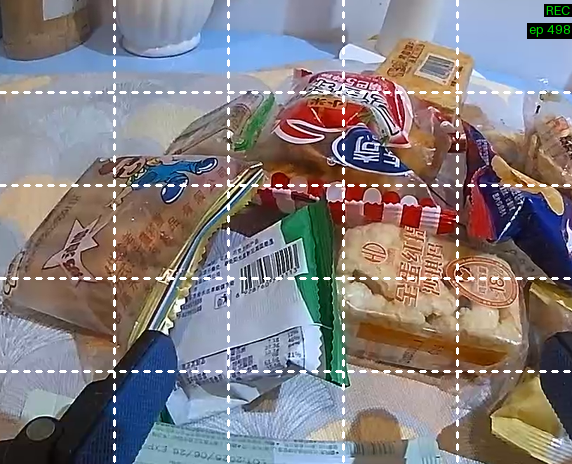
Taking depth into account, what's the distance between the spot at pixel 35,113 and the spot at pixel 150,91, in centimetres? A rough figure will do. About 8cm apart.
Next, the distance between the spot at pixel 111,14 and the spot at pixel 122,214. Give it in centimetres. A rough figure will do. Around 36cm.
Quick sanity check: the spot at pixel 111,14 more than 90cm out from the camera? No.
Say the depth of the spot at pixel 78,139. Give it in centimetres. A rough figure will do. 23cm from the camera.
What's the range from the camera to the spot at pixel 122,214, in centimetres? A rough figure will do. Roughly 14cm from the viewpoint.
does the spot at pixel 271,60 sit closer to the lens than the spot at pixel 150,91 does No.
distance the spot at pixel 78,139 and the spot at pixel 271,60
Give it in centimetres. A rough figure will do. About 21cm.
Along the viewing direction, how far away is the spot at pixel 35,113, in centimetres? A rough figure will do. Depth: 24cm.
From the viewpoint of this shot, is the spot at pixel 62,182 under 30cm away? Yes.
